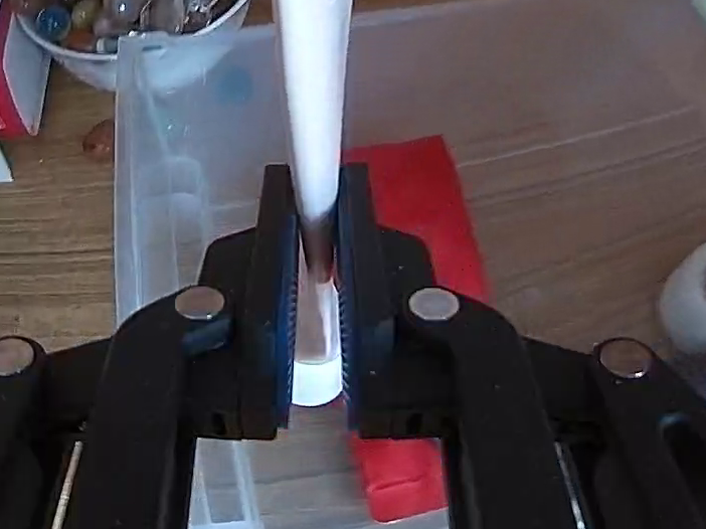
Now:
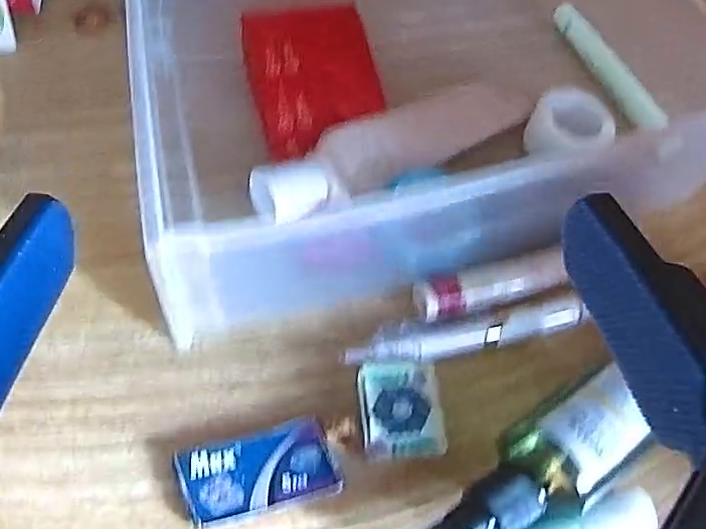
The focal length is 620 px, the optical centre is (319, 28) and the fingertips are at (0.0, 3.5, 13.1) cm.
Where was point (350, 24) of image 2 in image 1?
[436, 166]
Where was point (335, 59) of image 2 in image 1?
[419, 218]
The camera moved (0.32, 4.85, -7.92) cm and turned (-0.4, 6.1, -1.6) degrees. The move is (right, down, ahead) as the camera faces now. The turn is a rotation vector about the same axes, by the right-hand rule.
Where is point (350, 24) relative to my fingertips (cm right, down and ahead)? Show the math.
In image 1: (436, 166)
Lens distortion: small
Without the rotation = (436, 166) rotated by (0.4, -6.1, 1.6) degrees = (365, 162)
Shift in y = 162 - 24 = 138 px
Pixels from centre = 162 - 28 = 134 px
Depth = (focal length × move down - pixels from centre × move ahead) / shift = (620 × 4.85 - 134 × (-7.92)) / 138 = (3007 - (-1061.28)) / 138 = 4068.28 / 138 = 29.5 cm
Right of the camera = (x - centre x) × depth / focal length = (350 - 319) × 29.5 / 620 = 1.5 cm
Down from the camera = (y - centre y) × depth / focal length = (24 - 28) × 29.5 / 620 = -0.2 cm
From the fingertips = (right, down, depth) - fingertips = (1.5, -0.2, 29.5) - (0.0, 3.5, 13.1) = (1.5, -3.7, 16.4) cm
Is that point where the fingertips would close? no
